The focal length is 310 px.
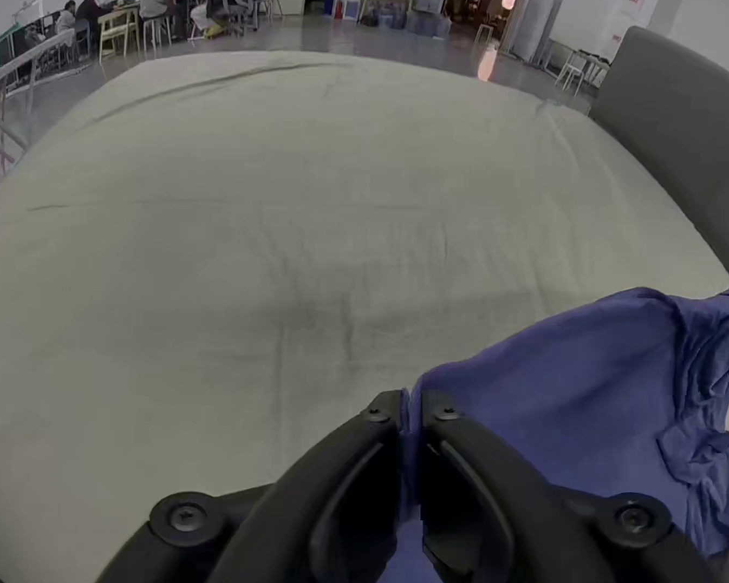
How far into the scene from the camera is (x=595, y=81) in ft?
13.927

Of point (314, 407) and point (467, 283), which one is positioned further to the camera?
point (467, 283)

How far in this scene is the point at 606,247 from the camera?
42.7cm

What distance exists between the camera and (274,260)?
1.121ft

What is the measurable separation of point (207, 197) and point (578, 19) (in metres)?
8.415

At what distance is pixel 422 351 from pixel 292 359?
0.409 ft

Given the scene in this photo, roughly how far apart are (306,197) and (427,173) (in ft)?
0.678

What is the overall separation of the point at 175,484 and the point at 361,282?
0.274 meters

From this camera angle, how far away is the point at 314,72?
73.4cm

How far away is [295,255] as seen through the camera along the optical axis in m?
0.349

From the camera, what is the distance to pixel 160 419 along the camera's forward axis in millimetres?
230

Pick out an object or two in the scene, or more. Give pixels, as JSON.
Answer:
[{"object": "cloth", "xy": [548, 410]}]

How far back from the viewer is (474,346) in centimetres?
30.5

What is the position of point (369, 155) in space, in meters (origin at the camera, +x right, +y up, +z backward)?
(0.005, 0.228, -0.485)

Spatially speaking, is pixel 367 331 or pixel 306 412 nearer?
pixel 306 412

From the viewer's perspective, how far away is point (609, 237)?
44.4cm

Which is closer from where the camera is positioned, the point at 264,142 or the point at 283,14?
the point at 264,142

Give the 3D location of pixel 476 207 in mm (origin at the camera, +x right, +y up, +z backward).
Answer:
(170, 129, -438)
